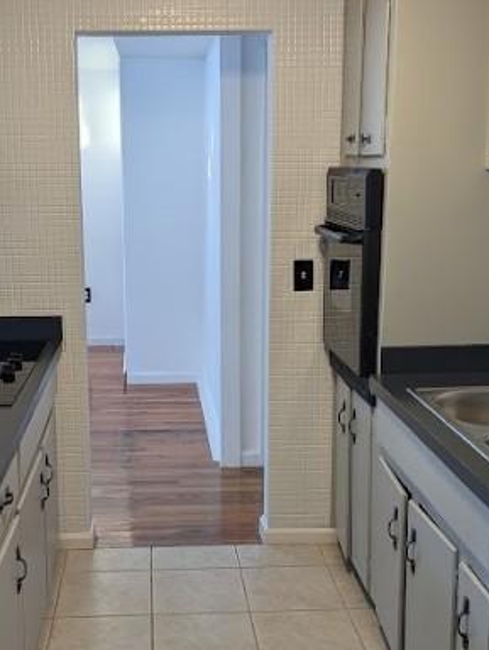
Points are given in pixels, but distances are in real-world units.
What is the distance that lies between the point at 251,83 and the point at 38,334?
5.97 feet

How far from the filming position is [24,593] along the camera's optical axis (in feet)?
8.41

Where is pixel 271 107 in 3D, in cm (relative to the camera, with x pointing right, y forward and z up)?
(10, 353, 84)

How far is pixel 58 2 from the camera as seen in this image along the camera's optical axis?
3356mm

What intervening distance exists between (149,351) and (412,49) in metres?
4.01

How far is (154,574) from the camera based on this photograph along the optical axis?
356 centimetres

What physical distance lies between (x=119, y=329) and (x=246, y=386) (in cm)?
320

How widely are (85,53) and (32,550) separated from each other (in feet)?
16.8

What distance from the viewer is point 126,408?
5946 millimetres

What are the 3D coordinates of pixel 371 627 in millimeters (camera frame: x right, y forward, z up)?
(441, 3187, -1057)

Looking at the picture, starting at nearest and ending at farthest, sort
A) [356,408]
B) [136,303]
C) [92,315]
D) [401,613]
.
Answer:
[401,613], [356,408], [136,303], [92,315]

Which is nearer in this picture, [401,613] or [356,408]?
[401,613]

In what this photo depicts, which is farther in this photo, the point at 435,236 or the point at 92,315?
the point at 92,315

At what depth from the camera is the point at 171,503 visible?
14.1 feet

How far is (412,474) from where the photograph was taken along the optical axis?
8.62 feet

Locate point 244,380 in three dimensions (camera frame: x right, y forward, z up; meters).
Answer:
(0.00, 4.87, -0.30)

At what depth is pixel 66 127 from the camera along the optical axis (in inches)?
136

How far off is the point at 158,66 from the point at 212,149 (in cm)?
142

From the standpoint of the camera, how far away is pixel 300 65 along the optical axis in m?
3.51

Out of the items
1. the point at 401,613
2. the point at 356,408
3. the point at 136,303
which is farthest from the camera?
the point at 136,303

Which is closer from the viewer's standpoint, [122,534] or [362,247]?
[362,247]

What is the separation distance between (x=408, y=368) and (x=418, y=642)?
2.95 feet

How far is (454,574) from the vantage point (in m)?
2.29
